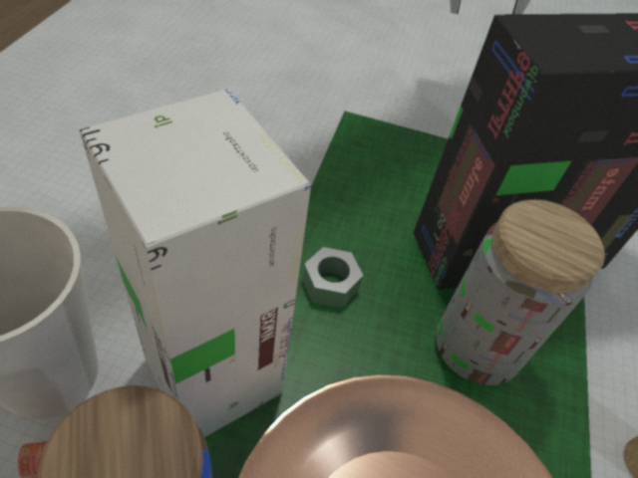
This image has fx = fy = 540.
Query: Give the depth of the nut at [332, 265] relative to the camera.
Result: 424 mm
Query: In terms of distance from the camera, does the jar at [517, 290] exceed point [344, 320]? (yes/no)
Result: no
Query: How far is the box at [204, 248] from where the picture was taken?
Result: 204 mm
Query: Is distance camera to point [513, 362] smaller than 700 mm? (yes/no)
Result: yes
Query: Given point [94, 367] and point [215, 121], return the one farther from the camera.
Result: point [94, 367]
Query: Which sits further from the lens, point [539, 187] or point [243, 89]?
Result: point [243, 89]
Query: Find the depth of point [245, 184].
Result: 208 mm
